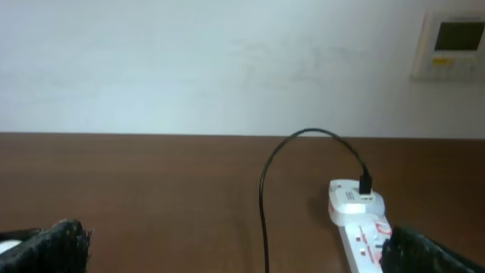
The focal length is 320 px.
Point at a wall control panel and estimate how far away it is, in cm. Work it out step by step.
Pixel: (462, 42)
Opposite edges: (455, 13), (455, 79)
Size in the image = 79 - 13 = 66 px
Actual size: about 12.8 cm
Depth = focal length * actual size / size in the image = 320 * 12.8 / 66 = 62.1 cm
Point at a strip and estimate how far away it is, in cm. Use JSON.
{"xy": [360, 246], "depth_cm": 39.4}
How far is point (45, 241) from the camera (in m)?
0.077
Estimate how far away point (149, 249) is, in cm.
42.4
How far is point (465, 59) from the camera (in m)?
0.608
